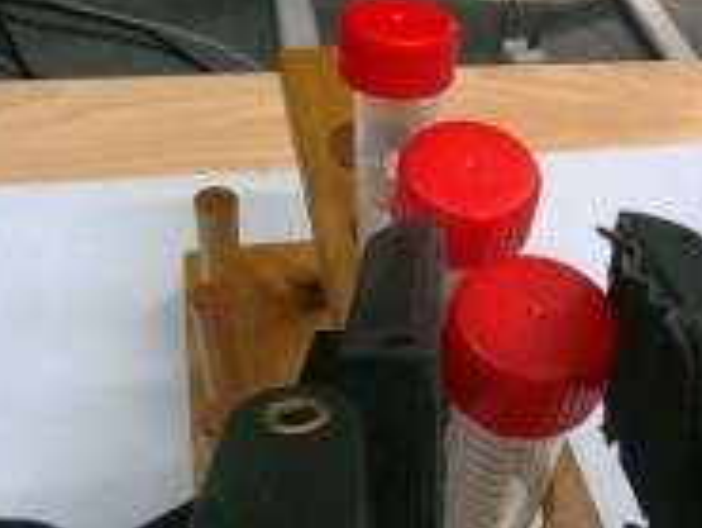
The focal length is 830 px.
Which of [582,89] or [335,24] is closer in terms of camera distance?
[582,89]

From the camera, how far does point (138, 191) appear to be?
309 millimetres

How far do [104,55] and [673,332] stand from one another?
60.47 inches

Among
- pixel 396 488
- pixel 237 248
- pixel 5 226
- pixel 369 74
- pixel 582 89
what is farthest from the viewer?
pixel 582 89

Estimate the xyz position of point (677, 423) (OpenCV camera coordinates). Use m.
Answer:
(0.031, 0.015, 0.074)

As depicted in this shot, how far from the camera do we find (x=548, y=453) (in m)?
0.095

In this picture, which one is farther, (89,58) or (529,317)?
(89,58)

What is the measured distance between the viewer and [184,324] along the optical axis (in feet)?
0.873

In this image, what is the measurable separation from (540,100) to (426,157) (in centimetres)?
31.9

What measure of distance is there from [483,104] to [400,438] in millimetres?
339

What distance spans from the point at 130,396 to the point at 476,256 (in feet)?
0.560

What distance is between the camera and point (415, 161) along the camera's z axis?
10.2 cm

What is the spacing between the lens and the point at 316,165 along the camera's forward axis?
191 millimetres

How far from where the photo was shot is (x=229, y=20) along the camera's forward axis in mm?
1602

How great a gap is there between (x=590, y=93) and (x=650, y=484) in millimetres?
356

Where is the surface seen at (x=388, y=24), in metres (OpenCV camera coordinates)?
(0.007, -0.042, 0.145)

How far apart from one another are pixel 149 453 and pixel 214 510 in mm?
182

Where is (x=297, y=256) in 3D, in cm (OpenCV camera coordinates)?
(-1.6, -0.2, 26.6)

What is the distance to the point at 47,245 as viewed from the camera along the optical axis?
0.288 meters

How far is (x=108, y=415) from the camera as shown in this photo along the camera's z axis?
24.2 centimetres

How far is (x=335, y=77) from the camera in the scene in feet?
0.706

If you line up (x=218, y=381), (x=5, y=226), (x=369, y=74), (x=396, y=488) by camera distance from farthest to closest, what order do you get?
(x=5, y=226), (x=218, y=381), (x=369, y=74), (x=396, y=488)

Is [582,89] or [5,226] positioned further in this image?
[582,89]
